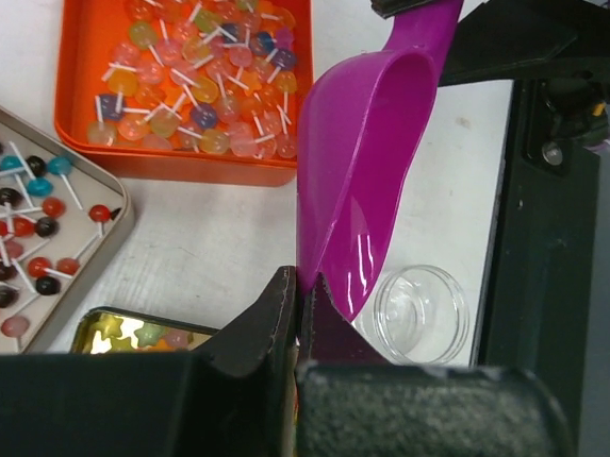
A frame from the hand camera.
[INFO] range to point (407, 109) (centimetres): 18.1
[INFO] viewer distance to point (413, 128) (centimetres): 18.5
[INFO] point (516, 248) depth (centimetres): 45.2
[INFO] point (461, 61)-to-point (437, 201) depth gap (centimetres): 22.4
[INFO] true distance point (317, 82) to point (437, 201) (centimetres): 29.7
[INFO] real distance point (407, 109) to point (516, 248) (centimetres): 33.8
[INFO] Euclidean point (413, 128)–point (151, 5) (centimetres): 29.0
